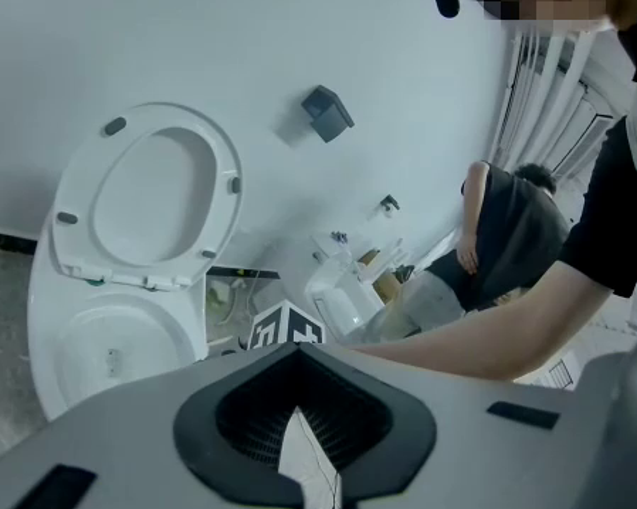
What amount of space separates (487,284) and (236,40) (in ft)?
3.810

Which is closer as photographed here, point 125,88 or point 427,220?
point 125,88

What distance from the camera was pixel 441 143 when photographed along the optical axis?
1.433m

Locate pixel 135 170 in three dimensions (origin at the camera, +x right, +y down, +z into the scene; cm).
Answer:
(-34.2, -15.3, 29.8)

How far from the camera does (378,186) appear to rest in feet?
4.663

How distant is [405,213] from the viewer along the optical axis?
206.5 cm

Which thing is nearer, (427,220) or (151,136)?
(151,136)

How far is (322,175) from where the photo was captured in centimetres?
105.7

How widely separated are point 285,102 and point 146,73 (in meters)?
0.459

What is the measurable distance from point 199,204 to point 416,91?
3.891ft

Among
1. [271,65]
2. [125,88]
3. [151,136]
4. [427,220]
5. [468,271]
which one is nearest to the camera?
[151,136]

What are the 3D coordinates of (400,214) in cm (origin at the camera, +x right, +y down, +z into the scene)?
(81.1, -37.8, 203.0)

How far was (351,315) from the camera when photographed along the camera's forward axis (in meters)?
1.272

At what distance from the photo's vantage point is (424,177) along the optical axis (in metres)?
1.703

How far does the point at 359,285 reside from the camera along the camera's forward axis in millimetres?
1898

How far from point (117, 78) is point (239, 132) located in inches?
16.48

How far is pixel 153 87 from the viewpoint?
14.78 inches

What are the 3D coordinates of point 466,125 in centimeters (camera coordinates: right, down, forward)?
(123.8, -101.6, 141.2)

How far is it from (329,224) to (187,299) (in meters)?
1.104

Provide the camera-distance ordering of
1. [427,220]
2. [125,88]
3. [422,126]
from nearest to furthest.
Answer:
[125,88] → [422,126] → [427,220]

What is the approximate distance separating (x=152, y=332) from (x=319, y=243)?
0.879 meters

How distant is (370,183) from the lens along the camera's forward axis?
1.353 metres
